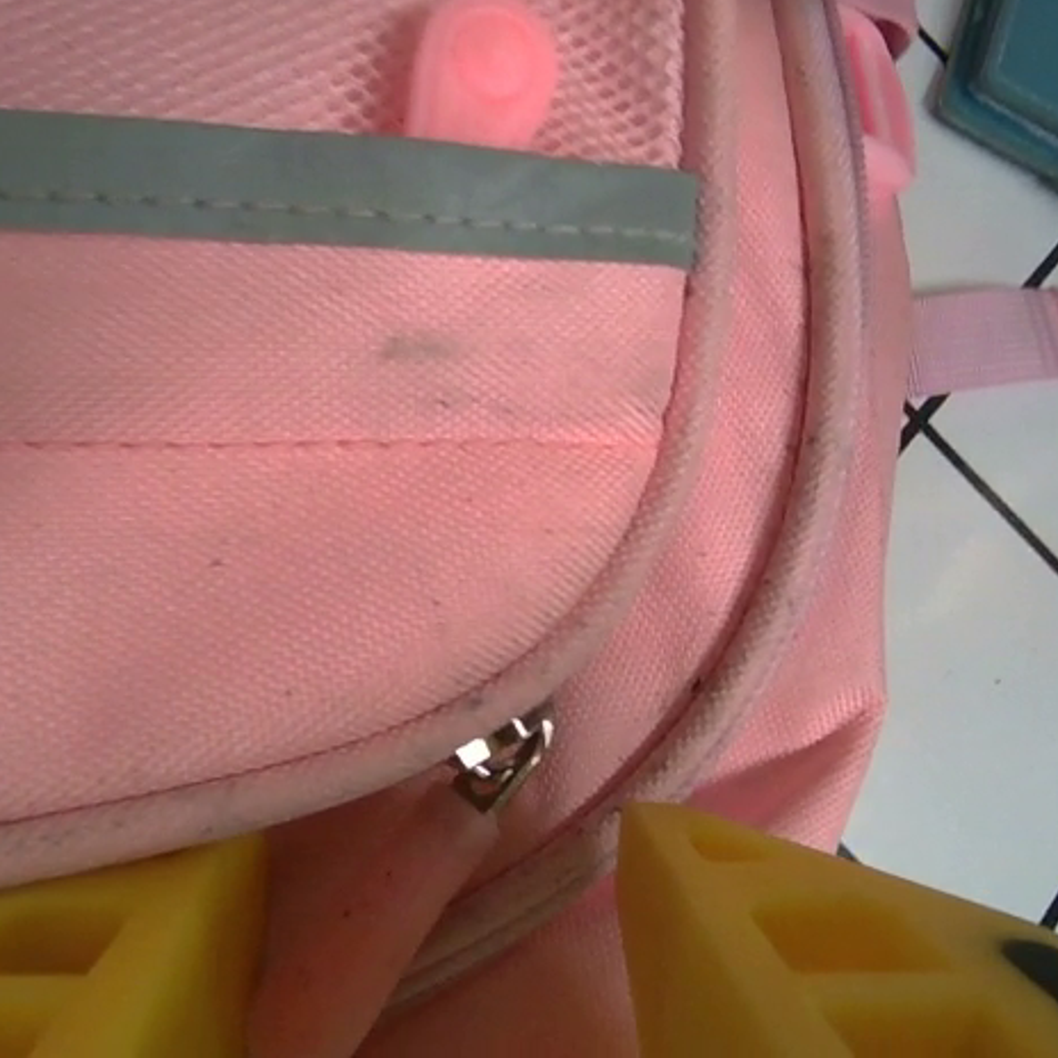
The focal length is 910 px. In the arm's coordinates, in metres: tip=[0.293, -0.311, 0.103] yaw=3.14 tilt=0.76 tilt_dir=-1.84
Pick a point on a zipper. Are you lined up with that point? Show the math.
Zipper: at (322, 995)
Spot straight below the gripper: (444, 844)
Error right in the picture ≈ -0.013 m
Error up in the picture ≈ -0.012 m
Picture right, in the arm's axes = (cos(yaw), sin(yaw)) = (cos(3.14), sin(3.14)) = (-1.000, 0.002)
Picture up, in the arm's axes = (-sin(yaw), cos(yaw)) = (-0.002, -1.000)
Move = error right × picture right + error up × picture up = -0.013 × (-1.000, 0.002) + (-0.012) × (-0.002, -1.000) = (0.013, 0.012) m
Target = tip + move = (0.293, -0.311) + (0.013, 0.012) = (0.306, -0.299) m
Length of the move = √(0.013² + 0.012²) = 0.018 m
Lined up (within 0.02 m)? 0.018 < 0.02, so yes
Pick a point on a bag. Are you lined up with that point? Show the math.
Bag: at (204, 441)
Spot straight below the gripper: (444, 844)
Error right in the picture ≈ -0.026 m
Error up in the picture ≈ 0.033 m
Picture right, in the arm's axes = (cos(yaw), sin(yaw)) = (cos(3.14), sin(3.14)) = (-1.000, 0.002)
Picture up, in the arm's axes = (-sin(yaw), cos(yaw)) = (-0.002, -1.000)
Move = error right × picture right + error up × picture up = -0.026 × (-1.000, 0.002) + 0.033 × (-0.002, -1.000) = (0.026, -0.033) m
Target = tip + move = (0.293, -0.311) + (0.026, -0.033) = (0.319, -0.344) m
Length of the move = √(0.026² + (-0.033)²) = 0.042 m
Lined up (within 0.02 m)? 0.042 ≥ 0.02, so no
